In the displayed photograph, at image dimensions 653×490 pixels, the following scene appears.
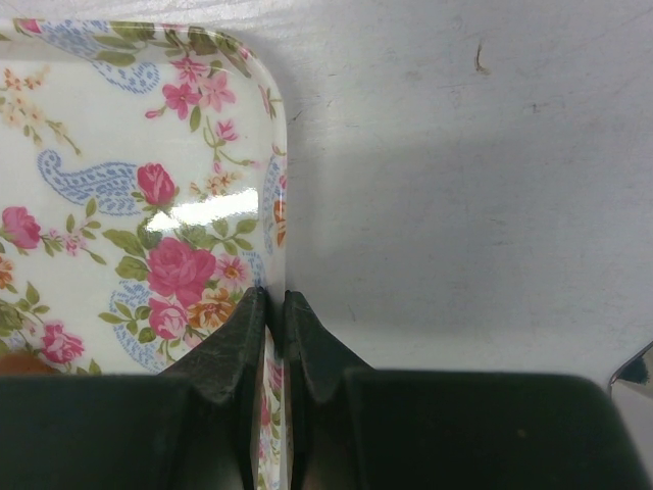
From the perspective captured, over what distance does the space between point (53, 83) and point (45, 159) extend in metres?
0.025

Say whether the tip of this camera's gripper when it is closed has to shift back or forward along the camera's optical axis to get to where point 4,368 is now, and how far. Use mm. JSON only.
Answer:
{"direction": "forward", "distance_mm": 19}

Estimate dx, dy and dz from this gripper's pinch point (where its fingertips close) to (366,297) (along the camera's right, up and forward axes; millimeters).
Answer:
(31, 0, 4)

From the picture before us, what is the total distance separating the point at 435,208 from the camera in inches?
5.43

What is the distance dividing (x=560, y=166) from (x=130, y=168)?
128mm

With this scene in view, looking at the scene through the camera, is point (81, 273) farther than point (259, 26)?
Yes

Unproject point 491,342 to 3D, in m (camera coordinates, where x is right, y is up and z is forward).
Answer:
(0.056, -0.033, 0.157)

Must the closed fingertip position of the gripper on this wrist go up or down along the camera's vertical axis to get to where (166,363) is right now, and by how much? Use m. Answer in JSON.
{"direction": "down", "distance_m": 0.028}

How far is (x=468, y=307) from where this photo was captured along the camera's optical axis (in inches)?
5.96

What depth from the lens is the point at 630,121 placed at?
12.4 centimetres

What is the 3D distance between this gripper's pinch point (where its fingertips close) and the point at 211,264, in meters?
0.024

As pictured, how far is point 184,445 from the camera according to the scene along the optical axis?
0.128ft

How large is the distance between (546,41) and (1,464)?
136 millimetres

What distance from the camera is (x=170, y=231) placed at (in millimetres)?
144

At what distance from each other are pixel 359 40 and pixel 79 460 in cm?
11.7

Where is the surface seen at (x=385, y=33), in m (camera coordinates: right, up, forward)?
(0.015, 0.056, 0.118)

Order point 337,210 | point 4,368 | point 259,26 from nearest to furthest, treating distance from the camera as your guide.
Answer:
point 259,26 → point 337,210 → point 4,368

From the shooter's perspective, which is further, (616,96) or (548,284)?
(548,284)

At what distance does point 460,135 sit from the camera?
0.128 m

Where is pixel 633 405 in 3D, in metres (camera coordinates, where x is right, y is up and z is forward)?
(0.106, -0.056, 0.163)

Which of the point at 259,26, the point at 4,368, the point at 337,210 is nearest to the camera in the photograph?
the point at 259,26

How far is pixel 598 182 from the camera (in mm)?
132

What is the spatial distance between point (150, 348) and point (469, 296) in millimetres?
117

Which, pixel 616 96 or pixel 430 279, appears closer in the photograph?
pixel 616 96

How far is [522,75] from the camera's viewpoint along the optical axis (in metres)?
0.121

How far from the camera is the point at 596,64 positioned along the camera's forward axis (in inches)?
4.69

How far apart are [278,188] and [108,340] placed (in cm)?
9.3
